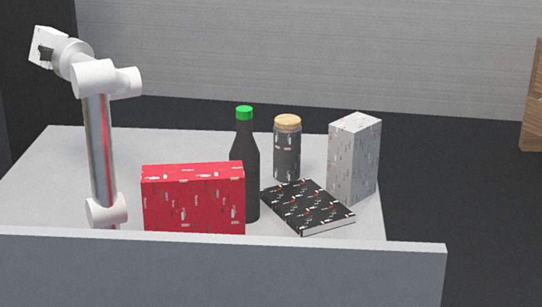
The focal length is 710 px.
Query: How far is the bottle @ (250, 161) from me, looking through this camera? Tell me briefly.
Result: Approximately 1.34 m.
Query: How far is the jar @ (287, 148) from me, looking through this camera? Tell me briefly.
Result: Approximately 1.51 m.
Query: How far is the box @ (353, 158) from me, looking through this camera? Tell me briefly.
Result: Approximately 1.41 m.
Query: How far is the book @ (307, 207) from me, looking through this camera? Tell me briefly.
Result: Approximately 1.42 m.
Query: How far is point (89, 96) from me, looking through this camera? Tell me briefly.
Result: Approximately 1.12 m.
